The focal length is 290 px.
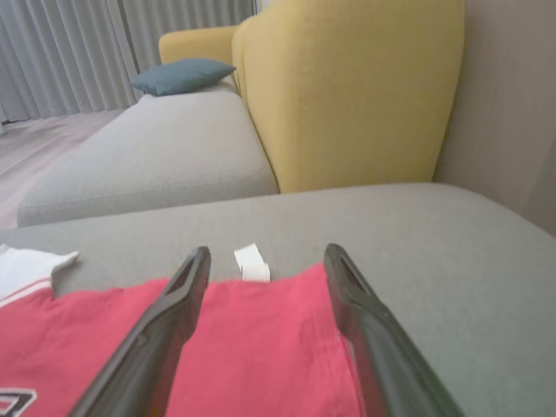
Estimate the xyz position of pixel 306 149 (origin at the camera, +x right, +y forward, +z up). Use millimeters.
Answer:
(51, 532, 106)

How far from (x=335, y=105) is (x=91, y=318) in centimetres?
45.0

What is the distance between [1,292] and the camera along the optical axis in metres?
0.255

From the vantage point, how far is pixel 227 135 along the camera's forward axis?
0.787 metres

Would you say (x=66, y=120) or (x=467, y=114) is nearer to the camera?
(x=467, y=114)

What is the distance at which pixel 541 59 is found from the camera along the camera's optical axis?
1.304ft

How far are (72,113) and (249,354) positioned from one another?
4.158 meters

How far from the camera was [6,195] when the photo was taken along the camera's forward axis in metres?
1.405

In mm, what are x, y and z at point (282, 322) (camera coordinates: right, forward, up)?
(4, 216, -89)

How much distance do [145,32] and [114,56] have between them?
0.435 metres

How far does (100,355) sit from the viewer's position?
19.1 centimetres

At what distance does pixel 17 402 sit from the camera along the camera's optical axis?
16.7 cm

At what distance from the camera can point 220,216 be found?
0.378m

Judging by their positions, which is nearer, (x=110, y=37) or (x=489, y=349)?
(x=489, y=349)

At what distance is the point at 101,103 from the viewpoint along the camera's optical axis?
10.974ft

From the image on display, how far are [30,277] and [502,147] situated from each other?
0.662 meters

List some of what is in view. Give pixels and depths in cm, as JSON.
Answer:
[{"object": "teal cushion", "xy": [182, 76], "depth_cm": 153.3}, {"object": "yellow backrest", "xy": [356, 87], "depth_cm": 47.8}]

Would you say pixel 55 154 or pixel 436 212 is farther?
pixel 55 154
